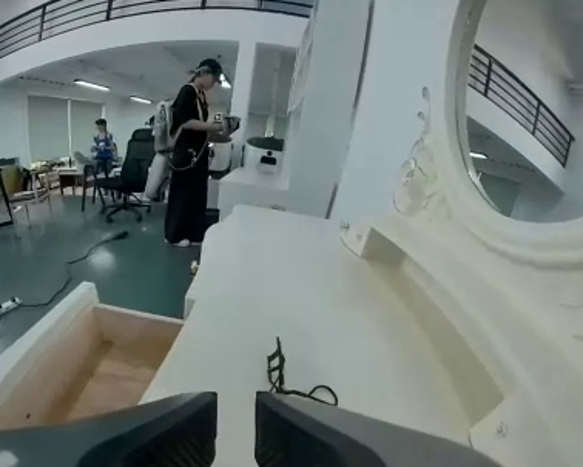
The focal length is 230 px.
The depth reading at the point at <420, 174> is 54.0 cm.
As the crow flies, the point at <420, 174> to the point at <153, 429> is 63.1 cm.
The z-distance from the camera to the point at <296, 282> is 37.3 cm.
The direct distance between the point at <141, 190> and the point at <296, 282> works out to 292.2 cm.
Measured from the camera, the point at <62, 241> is 165.1 cm away.
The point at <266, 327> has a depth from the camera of 25.7 cm.
